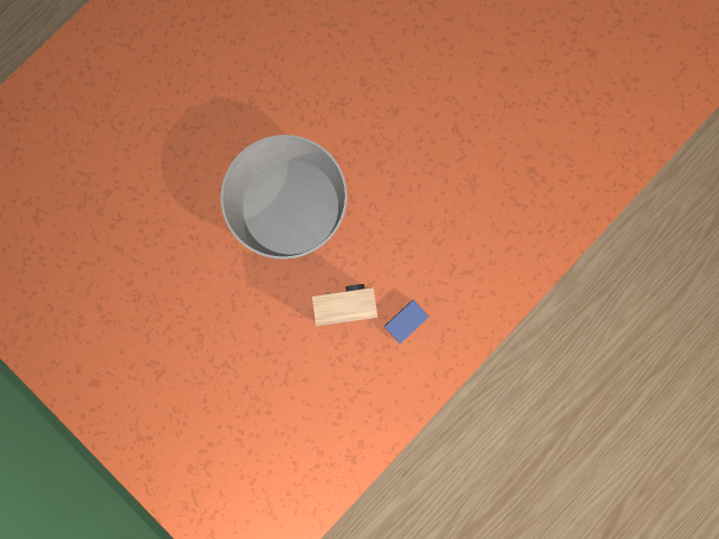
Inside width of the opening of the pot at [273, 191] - 19cm
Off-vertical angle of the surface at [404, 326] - 90°
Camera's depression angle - 84°
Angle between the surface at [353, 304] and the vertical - 90°
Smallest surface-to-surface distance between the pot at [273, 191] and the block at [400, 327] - 16cm
